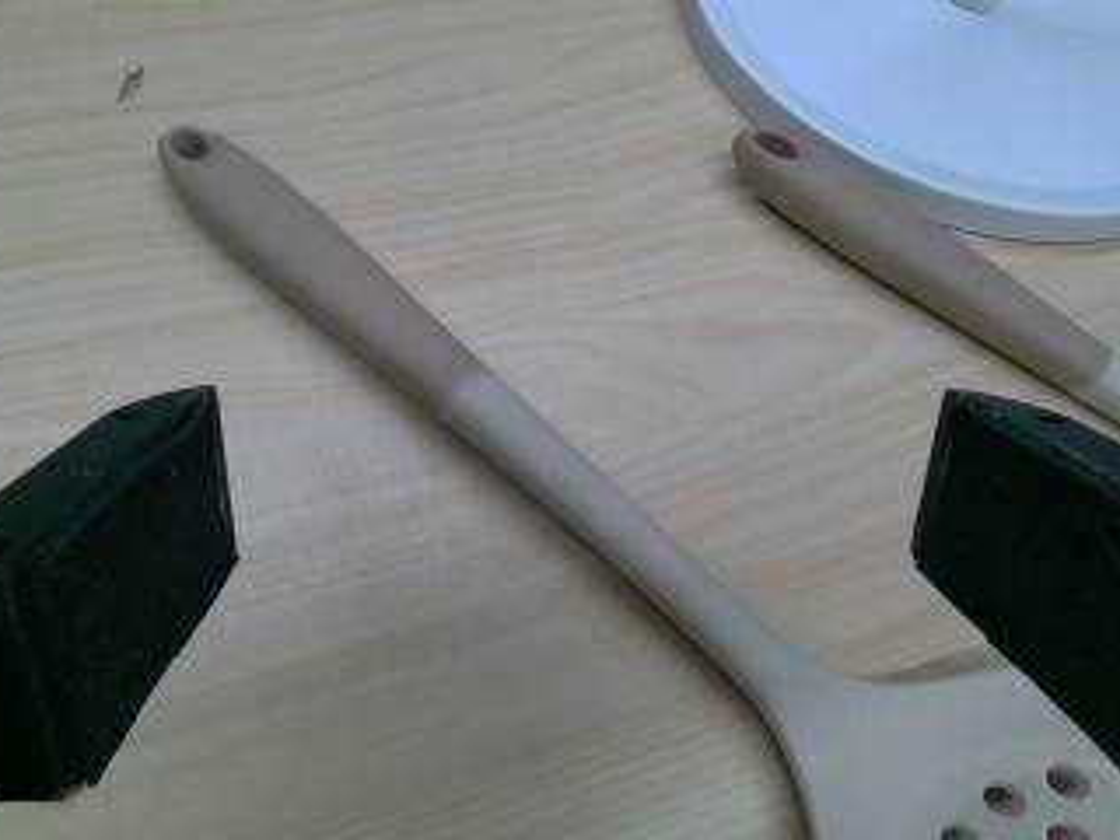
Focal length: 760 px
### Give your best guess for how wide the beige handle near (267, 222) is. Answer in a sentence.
The width of the beige handle near (267, 222) is 0.8 in.

